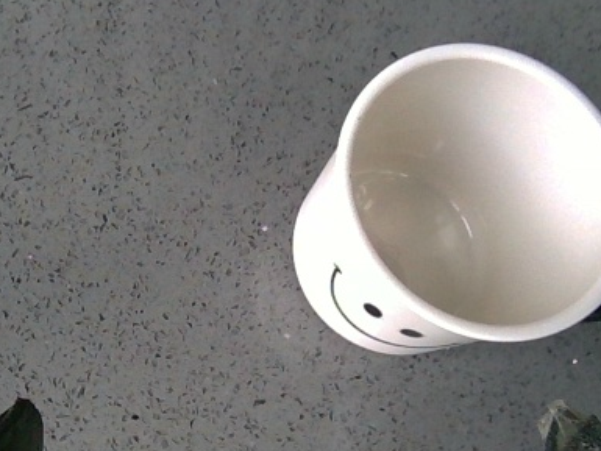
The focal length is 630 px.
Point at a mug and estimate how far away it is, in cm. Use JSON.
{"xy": [469, 214], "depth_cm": 26.7}
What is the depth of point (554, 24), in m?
0.305
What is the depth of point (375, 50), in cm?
28.7
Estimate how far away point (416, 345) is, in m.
0.217
